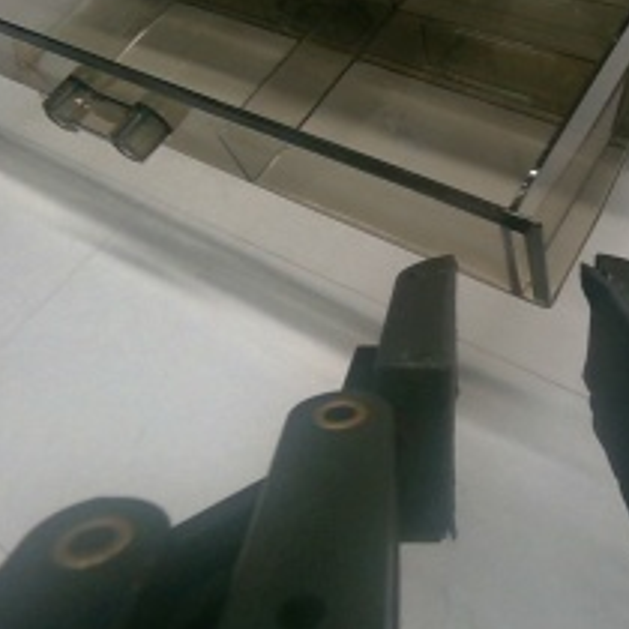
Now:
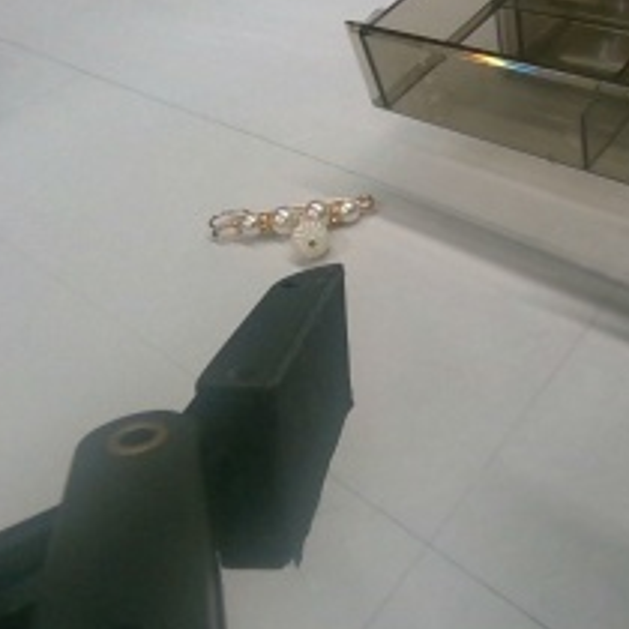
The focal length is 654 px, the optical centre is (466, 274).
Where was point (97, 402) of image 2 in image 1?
out of view
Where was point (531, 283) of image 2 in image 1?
[67, 209]
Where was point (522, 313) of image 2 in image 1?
[48, 239]
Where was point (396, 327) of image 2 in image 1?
out of view
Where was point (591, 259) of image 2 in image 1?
[127, 182]
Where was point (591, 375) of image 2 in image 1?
[82, 294]
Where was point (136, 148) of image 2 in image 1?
out of view
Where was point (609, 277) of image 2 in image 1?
[134, 199]
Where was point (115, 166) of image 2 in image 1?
out of view
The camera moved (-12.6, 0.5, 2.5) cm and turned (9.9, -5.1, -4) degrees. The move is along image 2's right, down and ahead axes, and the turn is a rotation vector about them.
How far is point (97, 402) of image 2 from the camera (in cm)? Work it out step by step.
Same point in image 1: out of view, so can't triangulate
Depth by eye ≈ 18.1 cm
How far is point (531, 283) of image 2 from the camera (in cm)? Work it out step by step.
Same point in image 1: (67, 209)
Lens distortion: small
With the camera's turn undone = (67, 209) rotated by (-9.9, 5.1, 4) degrees = (146, 298)
Parallax in x = 146 − 531 = -385 px
Pixels from centre = 146 − 466 = -320 px
Depth = (focal length × move right − pixels from centre × move ahead) / parallax = (654 × (-12.6) − (-320) × 2.5) / (-385) = (-8240.4 − (-800)) / (-385) = -7440.4 / (-385) = 19.3 cm
